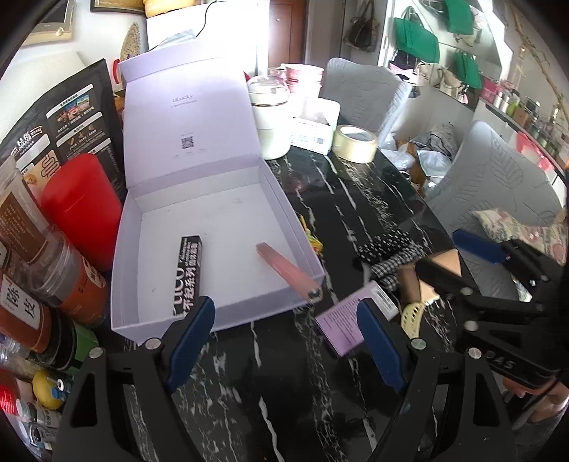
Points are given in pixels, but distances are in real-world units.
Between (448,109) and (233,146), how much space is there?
2230 millimetres

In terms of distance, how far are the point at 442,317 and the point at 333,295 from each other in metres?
0.164

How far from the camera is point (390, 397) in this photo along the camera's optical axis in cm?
17.1

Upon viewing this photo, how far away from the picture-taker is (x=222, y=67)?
288 mm

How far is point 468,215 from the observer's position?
38.2 centimetres

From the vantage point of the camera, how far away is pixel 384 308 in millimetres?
222

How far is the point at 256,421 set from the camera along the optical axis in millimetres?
158

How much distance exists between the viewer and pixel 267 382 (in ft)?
0.609

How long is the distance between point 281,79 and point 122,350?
482 millimetres

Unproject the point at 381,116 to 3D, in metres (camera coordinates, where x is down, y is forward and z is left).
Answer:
(-0.343, 0.486, -0.268)

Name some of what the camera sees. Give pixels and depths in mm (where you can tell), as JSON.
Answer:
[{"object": "open lilac box", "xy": [231, 231], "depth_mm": 298}, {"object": "pink tube", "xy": [288, 274], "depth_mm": 193}, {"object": "red canister", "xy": [82, 206]}, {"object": "black carton", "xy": [189, 270], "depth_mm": 234}, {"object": "purple card box", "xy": [349, 327], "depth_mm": 209}]

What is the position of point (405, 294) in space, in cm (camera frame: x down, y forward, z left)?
(6.5, 22.7, -14.7)

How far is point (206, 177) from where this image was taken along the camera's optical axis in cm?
31.6

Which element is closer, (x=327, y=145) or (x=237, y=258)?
(x=237, y=258)

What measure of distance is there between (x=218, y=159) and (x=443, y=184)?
0.538 metres

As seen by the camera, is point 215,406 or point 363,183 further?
point 363,183

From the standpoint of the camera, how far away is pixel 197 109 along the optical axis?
28.6 cm

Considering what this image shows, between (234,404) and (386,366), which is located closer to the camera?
(386,366)
